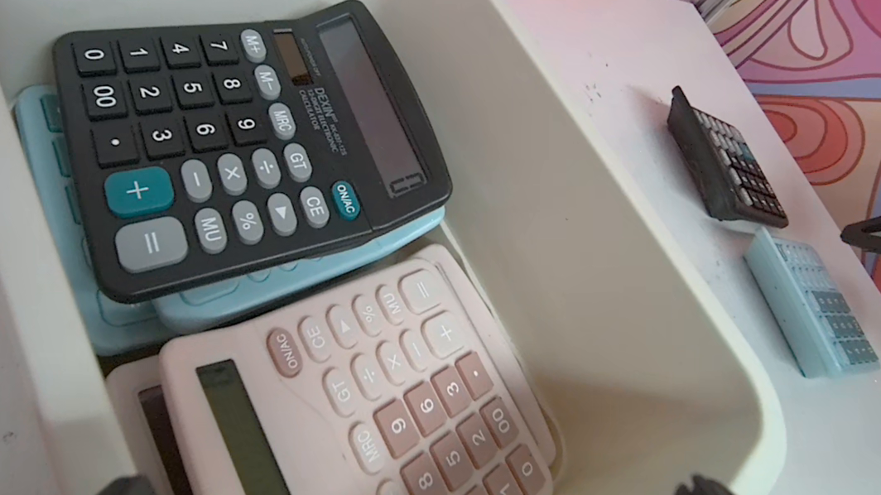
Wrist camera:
### Which way, right or left, would the white calculator at pixel (366, 442) travel in the picture if someone kicked it straight at the light blue calculator at pixel (122, 324)?
left

### If a caption for this image read 'the light blue calculator at pixel (122, 324) is on the left, the white calculator at pixel (366, 442) is on the right', would the caption contain an error?
no

### After rotating the image 180 degrees, would the black calculator at pixel (255, 152) be shown lower than the white calculator at pixel (366, 442)?
yes

### Splitting the photo down the middle, which half would be wrong to throw away if the black calculator at pixel (255, 152) is needed, left or right?
left

### If the robot must leave behind whichever item appears nearer the bottom of the photo, which of the black calculator at pixel (255, 152) or the white calculator at pixel (366, 442) does it take?
the black calculator

